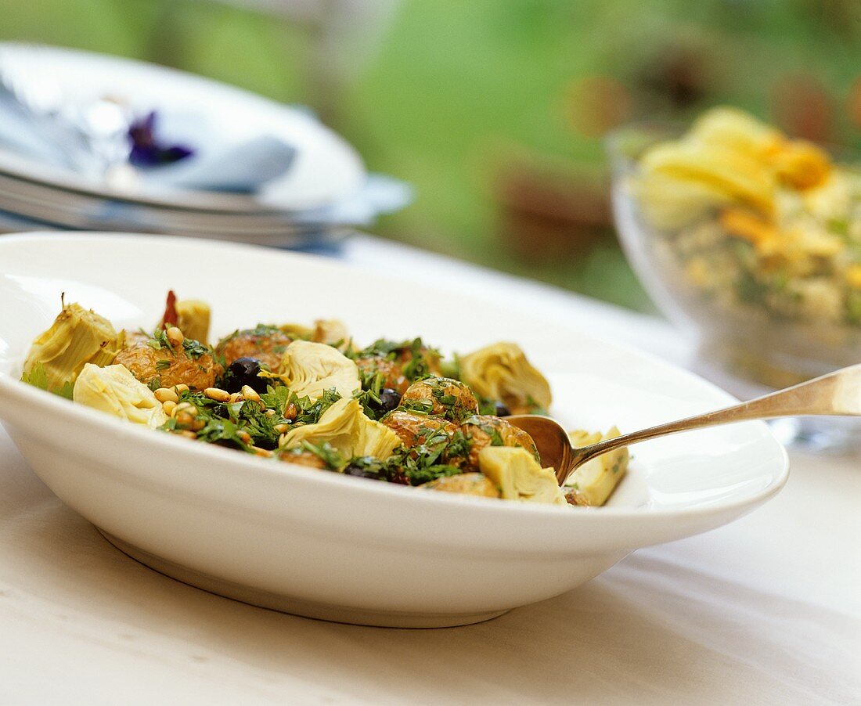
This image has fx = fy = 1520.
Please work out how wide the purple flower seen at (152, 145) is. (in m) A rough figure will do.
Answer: 0.03 metres
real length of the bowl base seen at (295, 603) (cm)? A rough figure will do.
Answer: 14 centimetres
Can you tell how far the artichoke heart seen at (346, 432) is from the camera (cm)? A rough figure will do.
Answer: 55 centimetres
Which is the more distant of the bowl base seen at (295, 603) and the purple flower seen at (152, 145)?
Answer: The purple flower
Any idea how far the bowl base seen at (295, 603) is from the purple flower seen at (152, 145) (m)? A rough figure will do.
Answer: 0.48 metres
